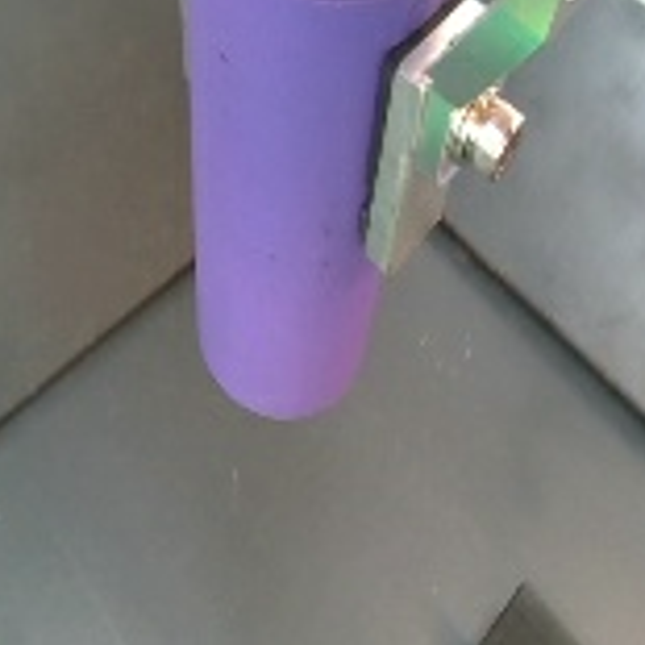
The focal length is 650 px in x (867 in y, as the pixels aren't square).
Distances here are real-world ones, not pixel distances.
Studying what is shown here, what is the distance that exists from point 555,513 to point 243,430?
157 mm

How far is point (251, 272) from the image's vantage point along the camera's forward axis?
0.504 ft

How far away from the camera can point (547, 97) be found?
0.36 metres

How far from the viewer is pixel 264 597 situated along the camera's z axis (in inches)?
11.75

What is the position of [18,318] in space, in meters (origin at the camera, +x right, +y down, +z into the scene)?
(-0.149, -0.001, 0.307)

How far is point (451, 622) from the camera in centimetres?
30.6

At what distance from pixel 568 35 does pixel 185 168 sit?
0.21 metres

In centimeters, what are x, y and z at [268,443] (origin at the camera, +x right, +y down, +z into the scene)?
(-2.8, 4.5, 33.0)

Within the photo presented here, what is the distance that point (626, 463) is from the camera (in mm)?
354

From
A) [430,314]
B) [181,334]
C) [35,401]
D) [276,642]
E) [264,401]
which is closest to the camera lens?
[264,401]

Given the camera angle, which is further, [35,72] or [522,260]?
[522,260]

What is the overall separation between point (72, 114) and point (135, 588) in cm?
17.4

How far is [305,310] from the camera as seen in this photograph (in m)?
0.16

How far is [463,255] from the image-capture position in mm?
401

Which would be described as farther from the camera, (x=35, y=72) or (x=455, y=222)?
(x=455, y=222)

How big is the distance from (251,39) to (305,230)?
37mm

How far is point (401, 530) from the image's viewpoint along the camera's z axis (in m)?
0.32

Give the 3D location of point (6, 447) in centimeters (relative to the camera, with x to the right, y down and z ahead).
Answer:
(-15.5, 4.6, 30.9)

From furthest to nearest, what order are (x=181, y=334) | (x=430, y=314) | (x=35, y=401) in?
(x=430, y=314), (x=181, y=334), (x=35, y=401)

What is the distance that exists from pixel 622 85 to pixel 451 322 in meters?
0.13

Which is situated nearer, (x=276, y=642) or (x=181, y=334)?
(x=276, y=642)

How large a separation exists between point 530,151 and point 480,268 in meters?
0.06

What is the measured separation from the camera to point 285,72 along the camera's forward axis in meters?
0.12
